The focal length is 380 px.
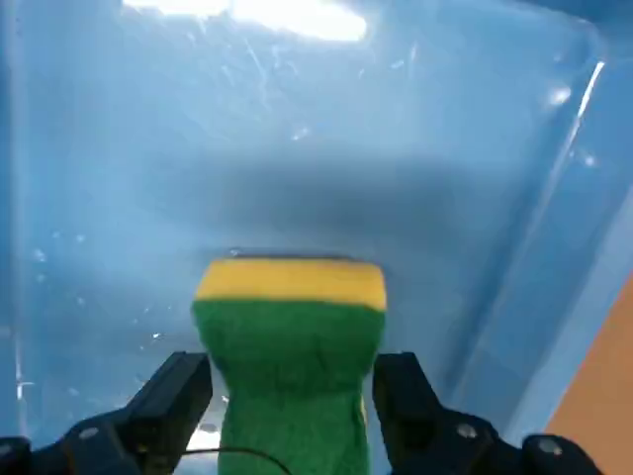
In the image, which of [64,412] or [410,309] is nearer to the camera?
[410,309]

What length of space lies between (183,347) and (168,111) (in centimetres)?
10.7

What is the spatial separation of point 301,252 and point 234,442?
0.252ft

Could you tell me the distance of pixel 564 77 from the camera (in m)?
0.139

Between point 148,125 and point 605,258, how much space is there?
0.173m

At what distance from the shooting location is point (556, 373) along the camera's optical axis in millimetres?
144

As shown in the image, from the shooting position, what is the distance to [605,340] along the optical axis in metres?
0.175

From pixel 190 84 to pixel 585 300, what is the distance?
0.537 feet

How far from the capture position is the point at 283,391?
0.453 ft

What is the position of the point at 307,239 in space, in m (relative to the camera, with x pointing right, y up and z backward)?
(-0.005, 0.001, -0.162)

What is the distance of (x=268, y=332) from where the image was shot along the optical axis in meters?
0.133

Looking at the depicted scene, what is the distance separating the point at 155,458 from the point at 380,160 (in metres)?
0.122

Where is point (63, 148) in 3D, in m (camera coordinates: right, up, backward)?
(-0.102, 0.037, -0.152)

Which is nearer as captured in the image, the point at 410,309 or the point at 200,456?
the point at 410,309

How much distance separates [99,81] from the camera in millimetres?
143

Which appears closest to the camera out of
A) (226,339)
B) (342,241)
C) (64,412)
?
(226,339)

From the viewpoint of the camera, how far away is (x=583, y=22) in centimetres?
13.3

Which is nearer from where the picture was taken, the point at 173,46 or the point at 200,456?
the point at 173,46

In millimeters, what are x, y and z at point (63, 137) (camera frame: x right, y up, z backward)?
(-101, 41, -150)

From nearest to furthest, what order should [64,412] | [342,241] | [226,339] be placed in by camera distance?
[226,339] < [342,241] < [64,412]

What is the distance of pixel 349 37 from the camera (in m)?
0.137

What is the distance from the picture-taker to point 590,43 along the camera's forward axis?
135 mm

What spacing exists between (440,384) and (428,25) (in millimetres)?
156
